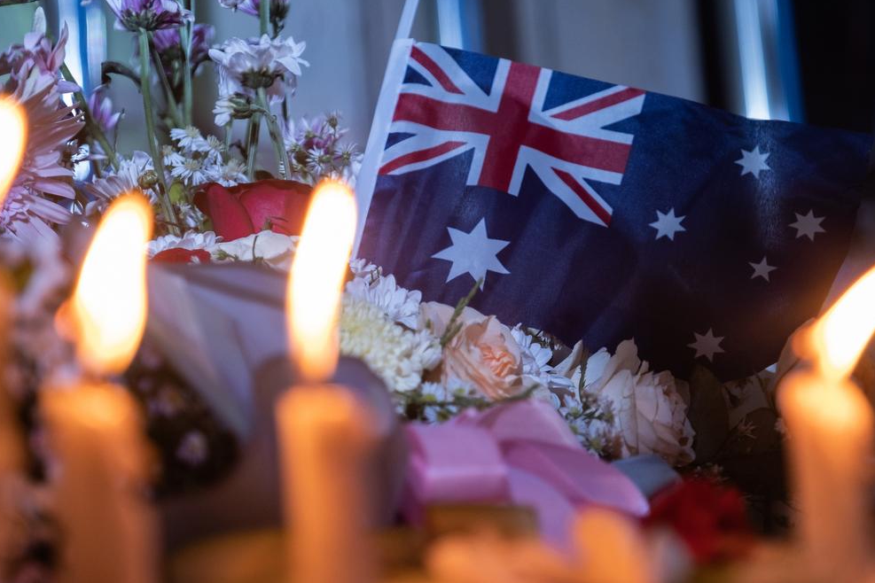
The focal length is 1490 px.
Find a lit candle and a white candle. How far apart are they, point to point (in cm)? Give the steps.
Lit candle: at (838, 430), depth: about 37.6 cm
White candle: at (325, 414), depth: about 35.6 cm
Offset across the image: about 12.9 cm
Depth offset = 37.6 - 35.6 = 2.0 cm
Total distance = sqrt(offset across the image^2 + depth offset^2) = sqrt(12.9^2 + 2.0^2) = 13.1 cm
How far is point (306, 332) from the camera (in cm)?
42.7
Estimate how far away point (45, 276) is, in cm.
44.2
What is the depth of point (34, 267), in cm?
44.4
